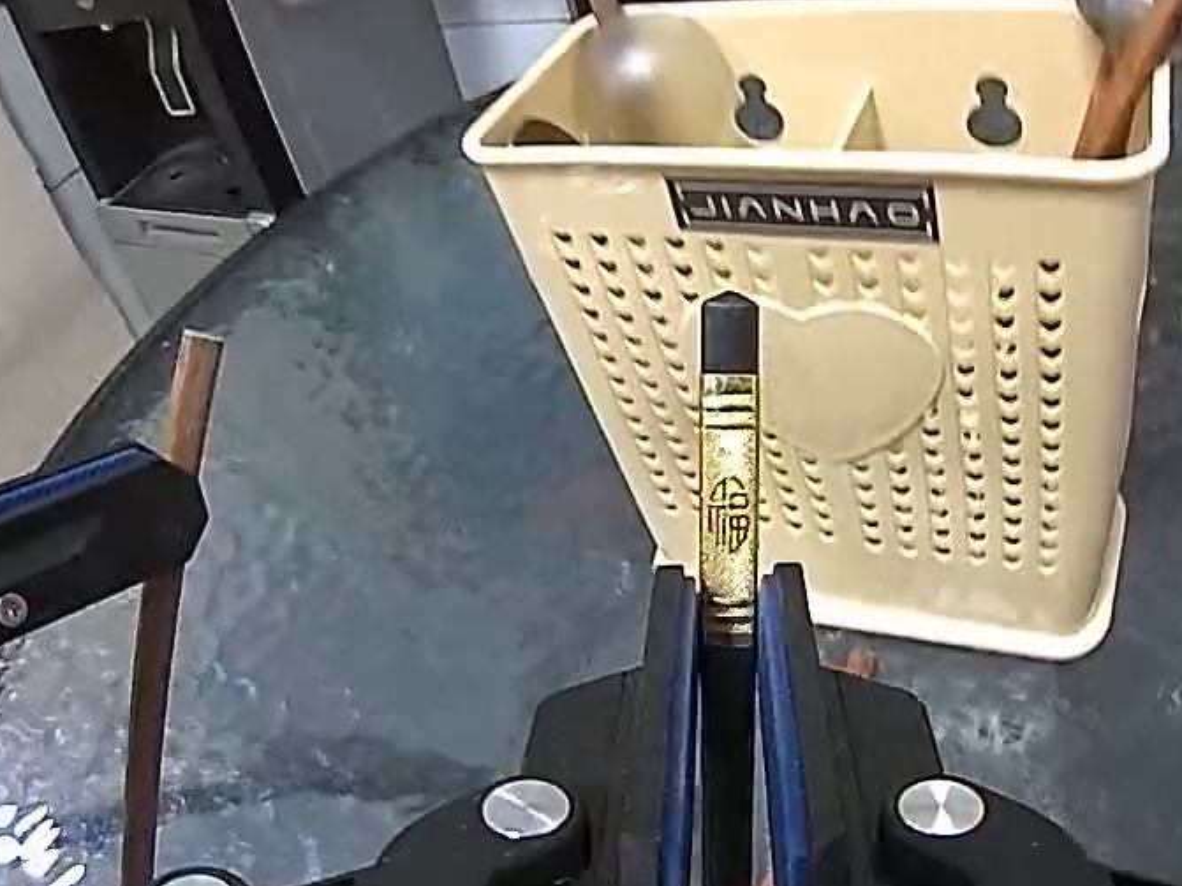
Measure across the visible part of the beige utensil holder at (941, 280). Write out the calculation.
Physical size ≈ 13.2 cm
Edge pixels: (526, 266), (1137, 338)
Size in the image = sqrt((1137 - 526)^2 + (338 - 266)^2) = 615 px
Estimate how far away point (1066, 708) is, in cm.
26.1
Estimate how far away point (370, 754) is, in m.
0.291
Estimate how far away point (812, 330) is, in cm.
22.3
